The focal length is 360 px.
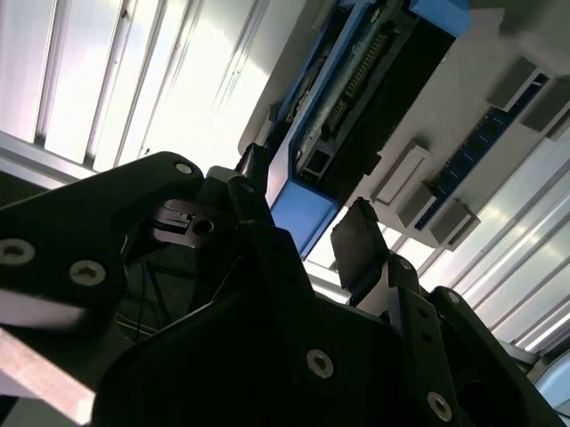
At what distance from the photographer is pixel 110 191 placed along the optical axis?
0.081 m

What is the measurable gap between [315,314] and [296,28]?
223 mm

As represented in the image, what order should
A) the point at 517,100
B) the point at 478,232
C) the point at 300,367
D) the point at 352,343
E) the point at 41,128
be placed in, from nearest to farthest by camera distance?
the point at 300,367, the point at 352,343, the point at 517,100, the point at 41,128, the point at 478,232

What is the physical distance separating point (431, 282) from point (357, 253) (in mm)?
260

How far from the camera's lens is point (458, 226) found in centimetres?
28.7

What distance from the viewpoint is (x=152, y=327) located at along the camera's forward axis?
1362mm

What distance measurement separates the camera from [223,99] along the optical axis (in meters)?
0.267

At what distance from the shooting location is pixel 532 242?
32.9cm

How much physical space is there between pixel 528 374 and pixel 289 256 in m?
0.463

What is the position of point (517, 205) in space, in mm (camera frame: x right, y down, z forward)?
(208, -5, 311)

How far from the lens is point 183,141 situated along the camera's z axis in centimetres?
28.4

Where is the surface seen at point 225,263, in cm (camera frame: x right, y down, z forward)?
(-1.6, 1.4, 9.8)

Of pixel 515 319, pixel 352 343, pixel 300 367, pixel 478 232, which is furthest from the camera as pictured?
pixel 515 319

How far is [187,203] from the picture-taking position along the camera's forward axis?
9.8 centimetres

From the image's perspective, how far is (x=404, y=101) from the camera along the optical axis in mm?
115

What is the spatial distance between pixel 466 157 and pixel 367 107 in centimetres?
18.6

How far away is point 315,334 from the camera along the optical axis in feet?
0.224

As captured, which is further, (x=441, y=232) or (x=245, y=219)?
(x=441, y=232)

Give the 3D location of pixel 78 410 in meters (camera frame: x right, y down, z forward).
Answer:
(-0.033, 0.033, 0.057)

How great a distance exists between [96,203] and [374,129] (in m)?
0.087

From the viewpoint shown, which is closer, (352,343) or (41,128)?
(352,343)

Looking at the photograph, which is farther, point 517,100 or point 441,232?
point 441,232

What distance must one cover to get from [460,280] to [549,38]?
28.5cm
